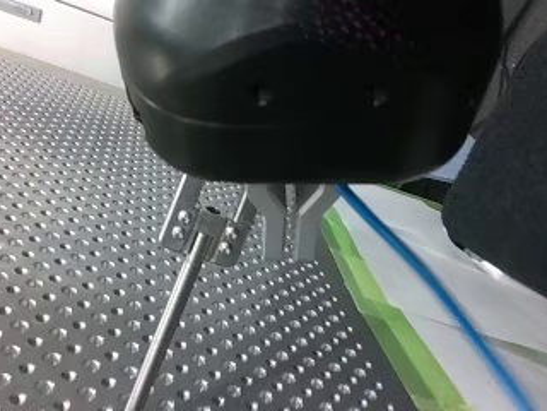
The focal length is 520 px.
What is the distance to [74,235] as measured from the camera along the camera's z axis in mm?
370

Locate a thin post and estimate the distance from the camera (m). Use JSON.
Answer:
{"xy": [166, 334], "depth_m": 0.214}

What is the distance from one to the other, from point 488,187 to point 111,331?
2.287 feet

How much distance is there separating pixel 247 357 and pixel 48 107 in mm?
413

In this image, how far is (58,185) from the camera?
42.9 centimetres

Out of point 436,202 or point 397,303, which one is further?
point 436,202

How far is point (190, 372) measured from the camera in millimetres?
291

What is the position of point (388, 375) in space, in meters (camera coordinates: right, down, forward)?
(0.082, 0.121, 0.370)

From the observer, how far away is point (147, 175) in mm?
526

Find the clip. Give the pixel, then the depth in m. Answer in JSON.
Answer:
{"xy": [205, 230], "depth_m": 0.196}

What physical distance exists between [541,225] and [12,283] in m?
0.710

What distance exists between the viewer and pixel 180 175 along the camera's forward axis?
56.0 centimetres

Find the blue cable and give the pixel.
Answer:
[431, 283]

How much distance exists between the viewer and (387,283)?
20.62 inches

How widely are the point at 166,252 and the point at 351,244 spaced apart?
246 mm

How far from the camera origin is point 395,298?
497 mm

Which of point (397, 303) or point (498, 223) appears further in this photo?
point (498, 223)

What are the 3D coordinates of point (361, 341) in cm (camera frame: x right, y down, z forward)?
(6.7, 10.4, 39.8)

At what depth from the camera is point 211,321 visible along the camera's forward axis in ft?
1.125

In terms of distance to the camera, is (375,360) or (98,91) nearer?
(375,360)
